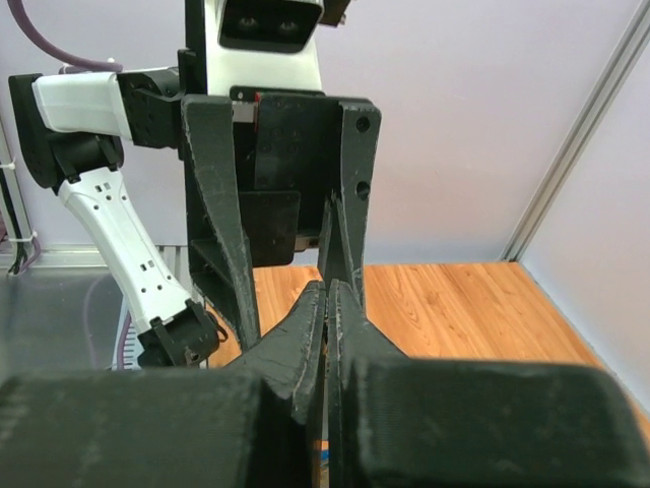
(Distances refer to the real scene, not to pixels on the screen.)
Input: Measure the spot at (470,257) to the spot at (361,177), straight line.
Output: 0.889 m
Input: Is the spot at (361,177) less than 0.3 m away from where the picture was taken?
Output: yes
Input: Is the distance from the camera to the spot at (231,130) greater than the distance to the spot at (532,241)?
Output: no
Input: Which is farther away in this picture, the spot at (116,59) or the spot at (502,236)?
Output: I'd go with the spot at (502,236).
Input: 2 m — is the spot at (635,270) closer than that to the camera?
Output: yes
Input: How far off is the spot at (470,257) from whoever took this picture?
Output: 1.039 m, roughly.
